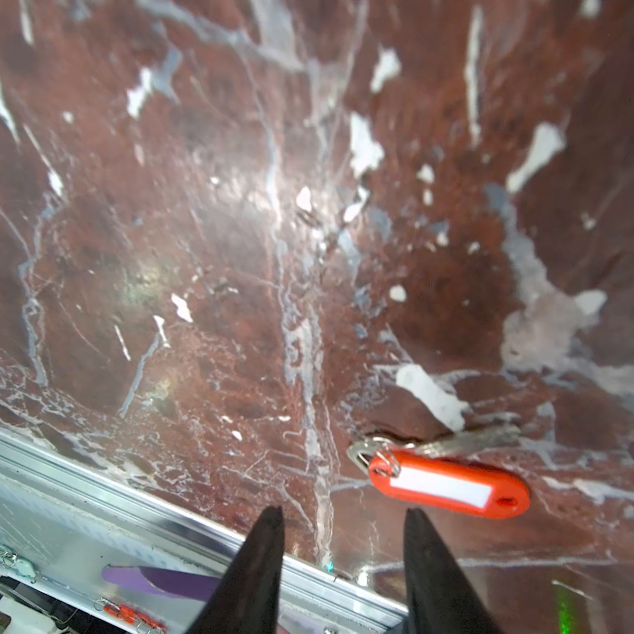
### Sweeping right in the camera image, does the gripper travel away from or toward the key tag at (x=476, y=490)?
toward

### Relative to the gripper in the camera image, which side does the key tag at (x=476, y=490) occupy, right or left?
right

